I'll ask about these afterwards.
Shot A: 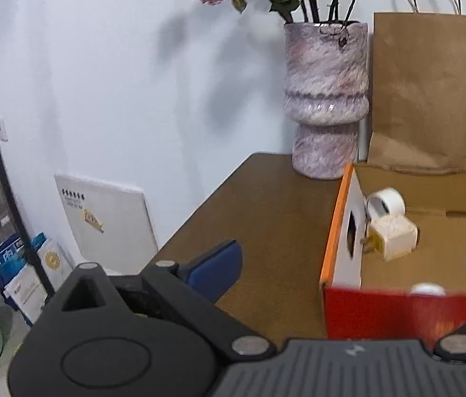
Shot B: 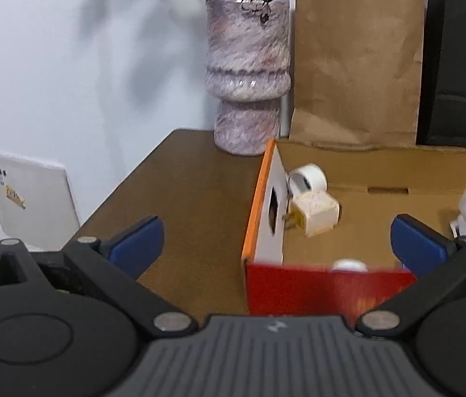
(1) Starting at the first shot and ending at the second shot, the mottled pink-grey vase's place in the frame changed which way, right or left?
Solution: left
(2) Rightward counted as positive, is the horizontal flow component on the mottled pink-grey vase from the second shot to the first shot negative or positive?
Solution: positive
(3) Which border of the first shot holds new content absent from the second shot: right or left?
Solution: left
